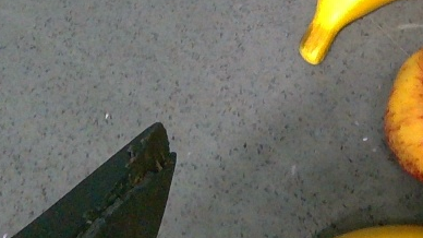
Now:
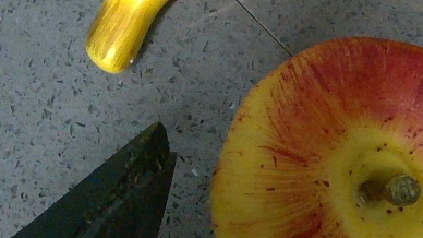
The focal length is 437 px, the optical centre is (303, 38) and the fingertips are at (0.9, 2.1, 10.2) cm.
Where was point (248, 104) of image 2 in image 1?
[407, 62]
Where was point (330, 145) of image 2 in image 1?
out of view
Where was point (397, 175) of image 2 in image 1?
out of view
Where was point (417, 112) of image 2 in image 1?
out of view
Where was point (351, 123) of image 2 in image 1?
out of view
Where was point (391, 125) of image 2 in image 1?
out of view
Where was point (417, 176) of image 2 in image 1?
out of view
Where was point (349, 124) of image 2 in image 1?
out of view
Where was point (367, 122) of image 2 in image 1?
out of view
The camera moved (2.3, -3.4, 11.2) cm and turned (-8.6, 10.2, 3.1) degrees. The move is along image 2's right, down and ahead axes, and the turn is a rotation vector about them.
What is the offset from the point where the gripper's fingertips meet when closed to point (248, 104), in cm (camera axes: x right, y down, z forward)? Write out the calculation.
Match in image 1: (407, 62)
Lens distortion: small
Without the rotation = (407, 62) rotated by (8.6, -10.2, -3.1) degrees = (327, -7)
Shift in y = -7 - 104 = -111 px
Pixels from centre = -7 - 38 = -45 px
Depth = (focal length * move down - pixels from centre * move ahead) / shift = (437 * (-3.4) - (-45) * 11.2) / (-111) = (-1485.8 - (-504)) / (-111) = -981.8 / (-111) = 8.8 cm
Right of the camera = (x - centre x) * depth / focal length = (248 - 303) * 8.8 / 437 = -1.1 cm
Down from the camera = (y - centre y) * depth / focal length = (104 - 38) * 8.8 / 437 = 1.3 cm
From the fingertips = (right, down, depth) - fingertips = (-1.1, 1.3, 8.8) - (0.9, 2.1, 10.2) = (-2.0, -0.8, -1.4) cm
Would the fingertips close on that exact spot? maybe
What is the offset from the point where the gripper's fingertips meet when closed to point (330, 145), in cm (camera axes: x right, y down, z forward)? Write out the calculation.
Match in image 1: out of view, so can't triangulate
Depth ≈ 8.4 cm
Right of the camera = (x - centre x) * depth / focal length = (330 - 303) * 8.4 / 437 = 0.5 cm
Down from the camera = (y - centre y) * depth / focal length = (145 - 38) * 8.4 / 437 = 2.1 cm
From the fingertips = (right, down, depth) - fingertips = (0.5, 2.1, 8.4) - (0.9, 2.1, 10.2) = (-0.4, 0.0, -1.8) cm
Would the fingertips close on that exact spot? yes
